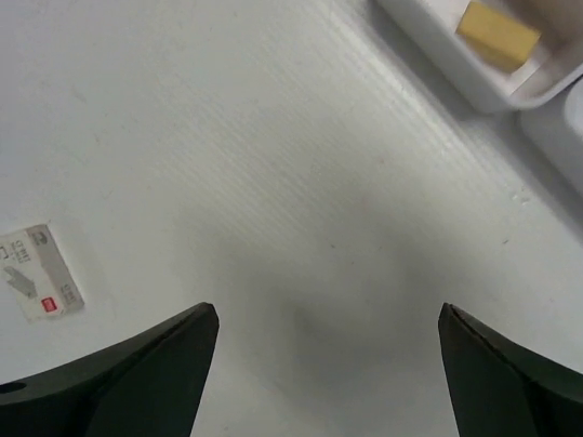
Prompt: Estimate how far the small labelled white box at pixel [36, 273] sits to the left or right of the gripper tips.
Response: Left by 7.0 in

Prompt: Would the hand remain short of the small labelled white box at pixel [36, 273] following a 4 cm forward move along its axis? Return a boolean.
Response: True

